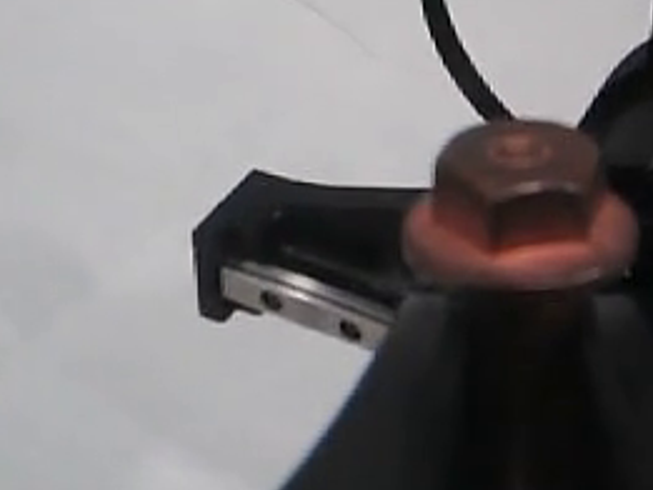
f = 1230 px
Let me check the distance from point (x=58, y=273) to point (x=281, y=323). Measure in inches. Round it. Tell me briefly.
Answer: A straight line from point (x=58, y=273) to point (x=281, y=323) would be 4 inches long.
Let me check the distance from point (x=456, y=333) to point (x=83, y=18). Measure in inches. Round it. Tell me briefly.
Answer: A straight line from point (x=456, y=333) to point (x=83, y=18) would be 24 inches long.
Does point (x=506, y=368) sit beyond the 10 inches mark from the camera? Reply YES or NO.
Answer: NO
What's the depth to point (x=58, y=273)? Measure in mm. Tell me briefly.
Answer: Looking through the camera, point (x=58, y=273) is about 532 millimeters away.
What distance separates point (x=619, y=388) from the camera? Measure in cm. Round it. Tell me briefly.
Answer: The z-distance from the camera to point (x=619, y=388) is 10 centimeters.
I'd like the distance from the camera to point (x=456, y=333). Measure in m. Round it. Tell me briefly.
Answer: The camera is separated from point (x=456, y=333) by 0.11 meters.
